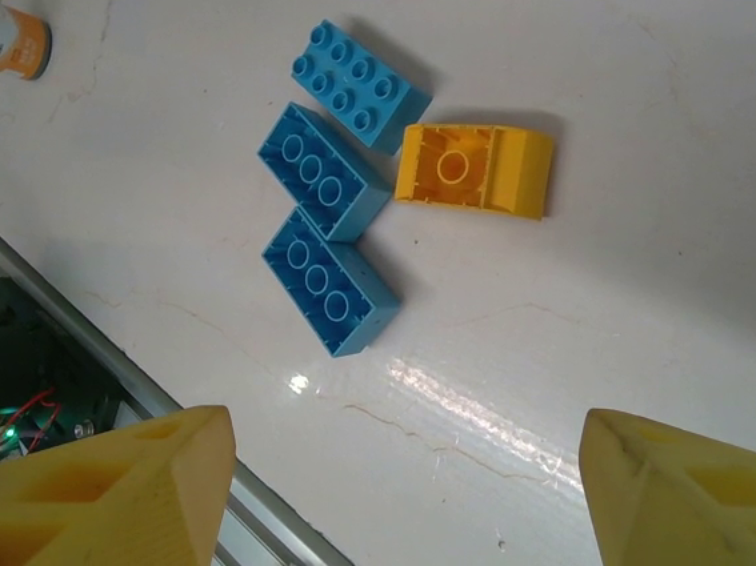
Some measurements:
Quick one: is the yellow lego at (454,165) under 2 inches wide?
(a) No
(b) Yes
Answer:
(b)
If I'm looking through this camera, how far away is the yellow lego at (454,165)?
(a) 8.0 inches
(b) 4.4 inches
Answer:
(a)
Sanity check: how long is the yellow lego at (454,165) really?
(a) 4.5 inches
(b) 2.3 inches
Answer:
(b)
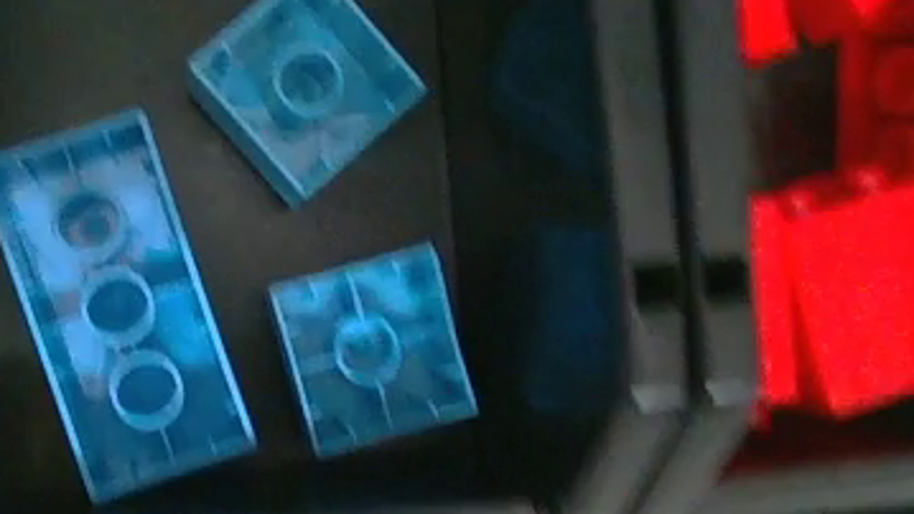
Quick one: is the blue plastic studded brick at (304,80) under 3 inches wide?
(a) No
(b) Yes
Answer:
(b)
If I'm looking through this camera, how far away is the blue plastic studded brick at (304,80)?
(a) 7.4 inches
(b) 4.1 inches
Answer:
(a)
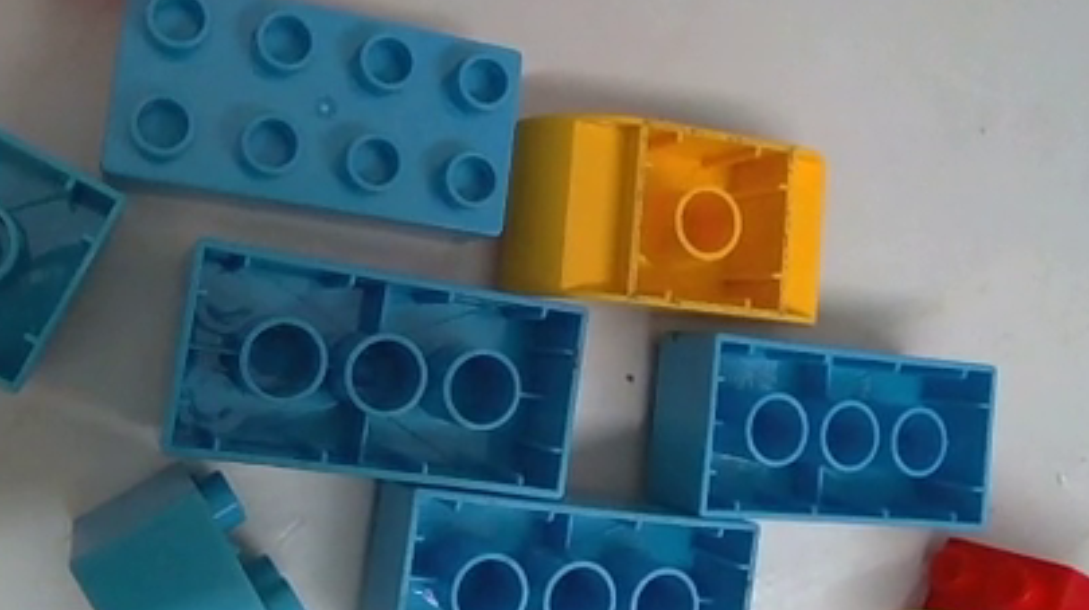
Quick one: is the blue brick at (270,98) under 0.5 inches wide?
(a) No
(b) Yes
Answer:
(a)
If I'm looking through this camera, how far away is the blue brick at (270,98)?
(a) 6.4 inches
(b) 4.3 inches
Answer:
(a)
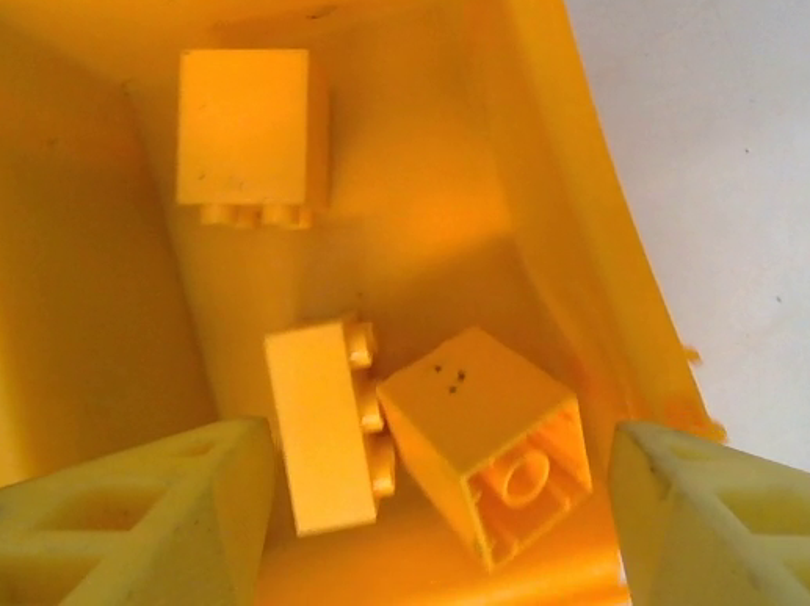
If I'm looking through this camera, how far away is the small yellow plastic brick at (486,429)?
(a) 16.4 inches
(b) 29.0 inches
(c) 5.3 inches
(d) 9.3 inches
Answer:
(c)
